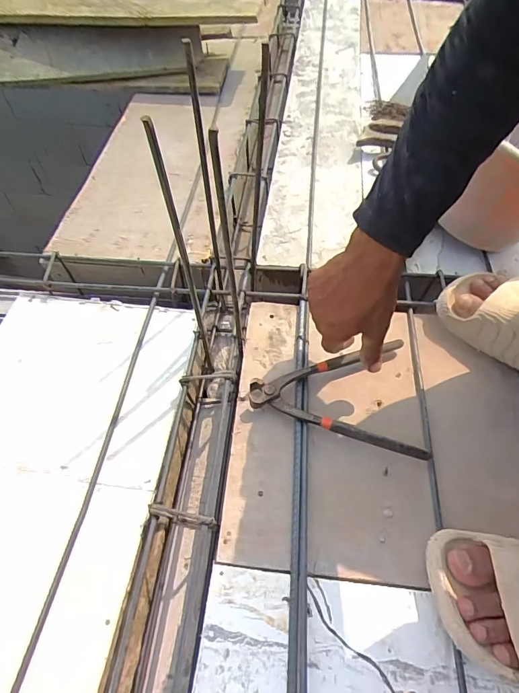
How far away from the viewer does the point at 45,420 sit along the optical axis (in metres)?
0.55

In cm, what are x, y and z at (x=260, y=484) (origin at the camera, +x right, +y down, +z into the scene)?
(0.1, 15.7, 47.5)

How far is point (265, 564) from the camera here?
43.2 cm

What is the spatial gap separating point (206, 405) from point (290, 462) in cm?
19.9

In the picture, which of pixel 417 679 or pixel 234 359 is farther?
pixel 234 359

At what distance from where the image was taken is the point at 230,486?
47.4cm

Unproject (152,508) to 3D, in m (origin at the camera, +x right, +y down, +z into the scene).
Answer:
(-0.116, 0.175, 0.450)

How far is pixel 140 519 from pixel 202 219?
515 millimetres

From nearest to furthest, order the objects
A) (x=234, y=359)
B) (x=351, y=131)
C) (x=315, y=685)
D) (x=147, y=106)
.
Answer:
(x=315, y=685) < (x=234, y=359) < (x=351, y=131) < (x=147, y=106)

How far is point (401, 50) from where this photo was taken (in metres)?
1.11

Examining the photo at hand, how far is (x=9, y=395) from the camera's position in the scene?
0.57 meters

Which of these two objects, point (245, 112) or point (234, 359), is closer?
point (234, 359)

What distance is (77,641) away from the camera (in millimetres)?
402

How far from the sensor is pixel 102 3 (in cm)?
102.1

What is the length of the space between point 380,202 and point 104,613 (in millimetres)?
480

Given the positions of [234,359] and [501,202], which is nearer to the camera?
[501,202]

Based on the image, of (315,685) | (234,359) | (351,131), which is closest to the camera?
(315,685)

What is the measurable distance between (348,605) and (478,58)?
18.99 inches

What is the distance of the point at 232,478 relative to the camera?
479 mm

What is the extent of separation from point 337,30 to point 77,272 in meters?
1.04

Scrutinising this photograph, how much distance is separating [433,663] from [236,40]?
1.42 meters

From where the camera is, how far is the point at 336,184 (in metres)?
0.80

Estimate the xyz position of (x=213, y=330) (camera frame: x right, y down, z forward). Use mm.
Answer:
(-79, -27, 712)
